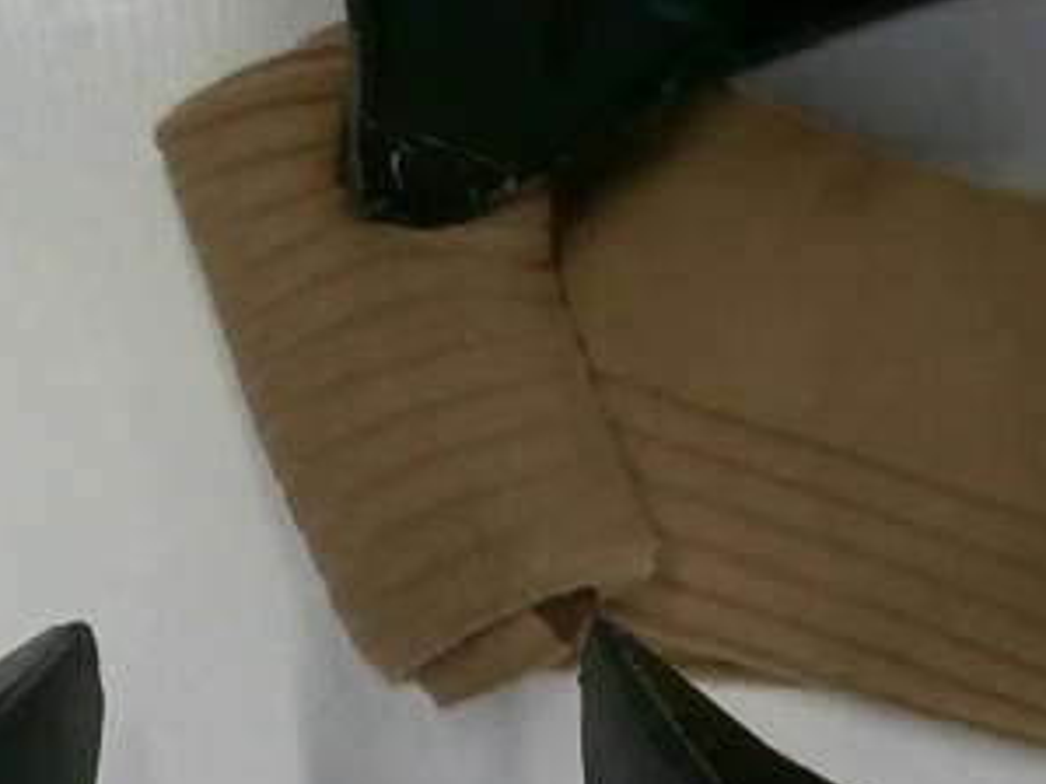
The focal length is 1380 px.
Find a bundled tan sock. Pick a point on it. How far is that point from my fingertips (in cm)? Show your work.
Where the fingertips would meet: at (333, 661), depth ≈ 14.9 cm
Bundled tan sock: at (1040, 470), depth ≈ 18.9 cm
Ahead = object depth − fingertip depth = 18.9 − 14.9 = 4.0 cm
Right of the fingertips ≈ 9.6 cm
Down from the fingertips ≈ -2.1 cm
Straight-line distance = √(ahead² + right² + down²) = √(4.0² + 9.6² + (-2.1)²) = 10.6 cm
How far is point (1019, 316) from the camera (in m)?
0.187
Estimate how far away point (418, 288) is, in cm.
17.5
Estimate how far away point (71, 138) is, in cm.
20.2
